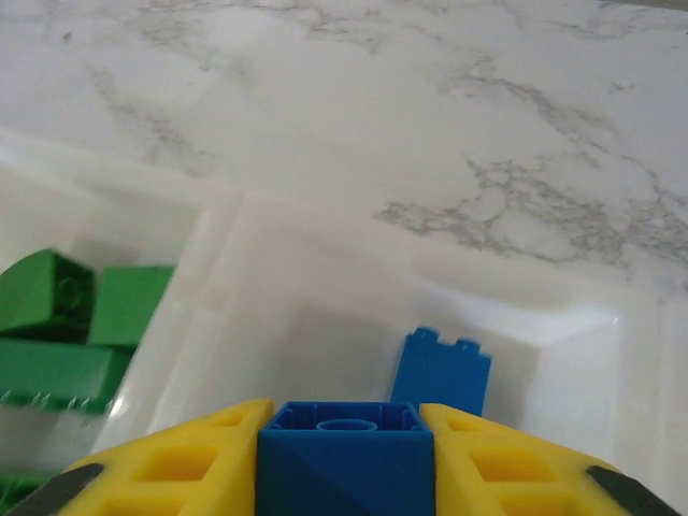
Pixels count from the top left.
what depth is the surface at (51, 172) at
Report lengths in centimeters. About 14.0 cm
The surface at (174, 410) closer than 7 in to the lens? Yes
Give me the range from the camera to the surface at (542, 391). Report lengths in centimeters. About 14.6 cm
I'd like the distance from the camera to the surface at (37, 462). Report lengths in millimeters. About 177 mm
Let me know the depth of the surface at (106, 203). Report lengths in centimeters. About 14.4 cm
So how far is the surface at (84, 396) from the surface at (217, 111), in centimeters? About 16.0 cm
